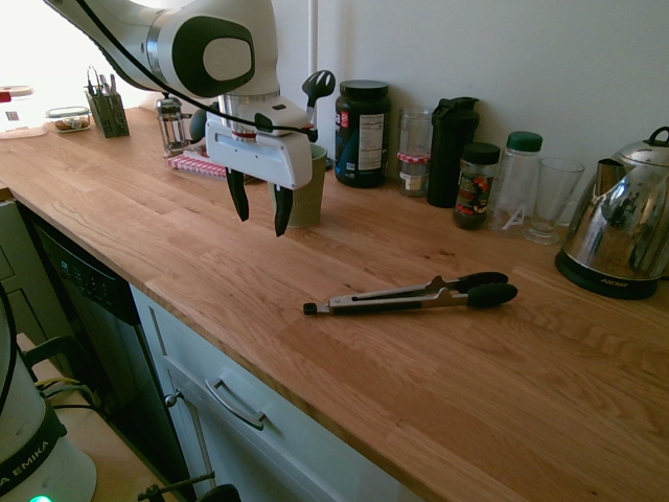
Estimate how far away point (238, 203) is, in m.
0.693
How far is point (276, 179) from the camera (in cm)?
60.0
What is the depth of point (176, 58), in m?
0.445
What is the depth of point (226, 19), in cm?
46.8
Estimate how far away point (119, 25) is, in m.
0.481
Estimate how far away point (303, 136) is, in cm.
57.3
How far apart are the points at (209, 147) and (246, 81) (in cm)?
18.8
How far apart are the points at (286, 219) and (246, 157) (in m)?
0.114
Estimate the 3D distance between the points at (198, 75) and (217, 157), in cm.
21.4
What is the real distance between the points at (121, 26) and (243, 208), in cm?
30.6
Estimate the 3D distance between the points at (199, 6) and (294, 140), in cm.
18.6
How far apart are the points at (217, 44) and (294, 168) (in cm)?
17.7
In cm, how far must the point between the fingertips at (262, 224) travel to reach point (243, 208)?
4.5
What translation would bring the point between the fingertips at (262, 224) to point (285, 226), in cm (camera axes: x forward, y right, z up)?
-2.5, 4.2, -0.5
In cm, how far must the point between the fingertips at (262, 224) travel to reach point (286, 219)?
5.6
